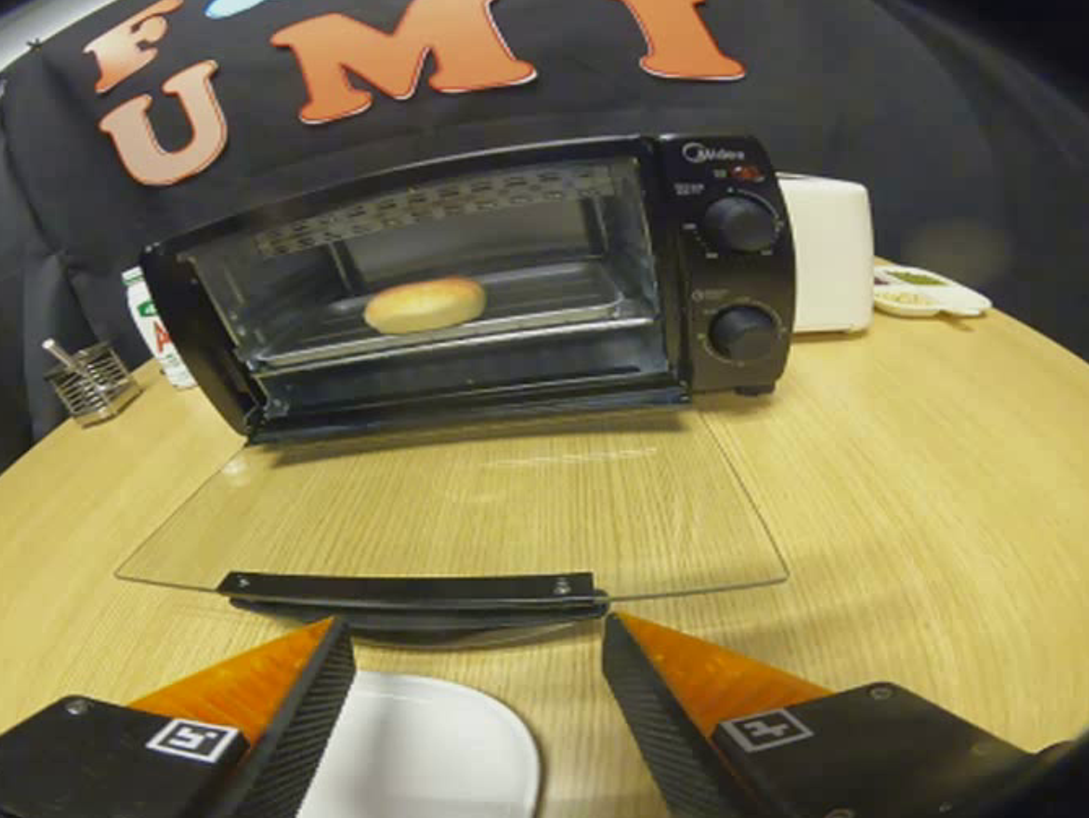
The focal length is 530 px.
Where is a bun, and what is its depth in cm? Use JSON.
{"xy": [433, 304], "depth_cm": 28.9}
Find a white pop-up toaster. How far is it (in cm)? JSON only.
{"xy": [829, 202], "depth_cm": 27.4}
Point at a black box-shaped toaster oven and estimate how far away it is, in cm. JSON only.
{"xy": [368, 345], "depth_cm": 31.6}
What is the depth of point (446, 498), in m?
0.274
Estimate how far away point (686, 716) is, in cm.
8.8
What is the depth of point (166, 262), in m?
0.259
